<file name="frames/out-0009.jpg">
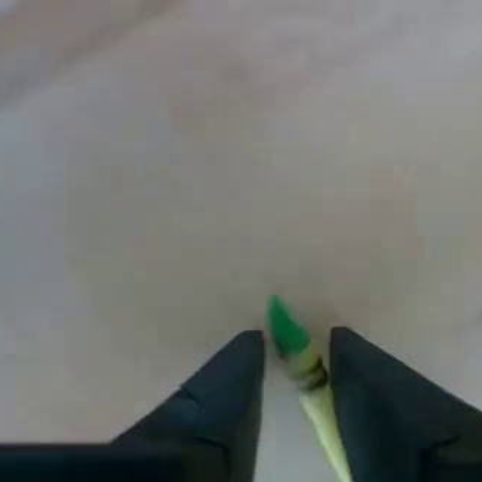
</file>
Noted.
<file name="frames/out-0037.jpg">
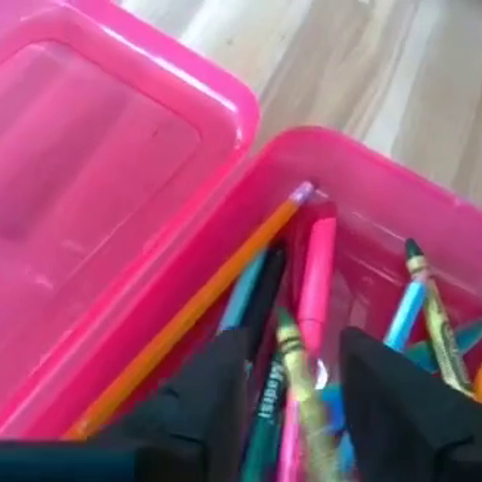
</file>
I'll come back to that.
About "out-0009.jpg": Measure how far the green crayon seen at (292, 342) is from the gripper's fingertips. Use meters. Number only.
0.010
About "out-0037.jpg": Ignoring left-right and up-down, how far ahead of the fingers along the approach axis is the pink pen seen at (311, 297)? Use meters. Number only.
0.080
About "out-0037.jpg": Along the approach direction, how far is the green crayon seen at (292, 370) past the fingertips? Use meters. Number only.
0.055
